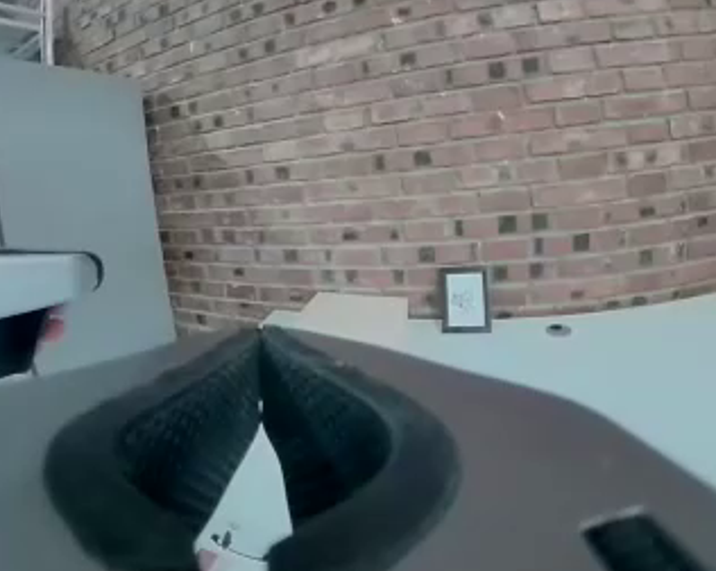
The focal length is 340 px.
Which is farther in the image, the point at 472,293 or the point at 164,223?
the point at 164,223

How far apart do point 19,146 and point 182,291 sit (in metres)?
0.713

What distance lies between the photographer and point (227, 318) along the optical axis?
108.7 cm

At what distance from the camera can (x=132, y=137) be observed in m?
0.771

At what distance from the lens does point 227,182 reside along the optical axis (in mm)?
903

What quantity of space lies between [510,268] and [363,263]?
35.9 cm

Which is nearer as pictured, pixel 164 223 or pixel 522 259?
pixel 522 259

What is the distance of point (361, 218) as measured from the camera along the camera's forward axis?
0.870 metres

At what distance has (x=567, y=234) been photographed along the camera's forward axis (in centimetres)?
79.4

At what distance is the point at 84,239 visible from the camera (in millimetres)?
675

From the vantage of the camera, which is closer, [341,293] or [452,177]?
[452,177]

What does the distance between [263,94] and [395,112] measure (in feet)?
1.160

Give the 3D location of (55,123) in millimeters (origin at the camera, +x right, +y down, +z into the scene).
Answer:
(-685, -330, 522)

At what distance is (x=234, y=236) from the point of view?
96.6 centimetres

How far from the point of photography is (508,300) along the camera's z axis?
0.881 m

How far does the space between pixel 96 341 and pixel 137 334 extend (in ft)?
0.490

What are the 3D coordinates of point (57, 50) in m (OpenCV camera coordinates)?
(-1.222, -0.904, 0.824)

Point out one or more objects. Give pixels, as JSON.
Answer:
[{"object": "table", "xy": [628, 384]}]
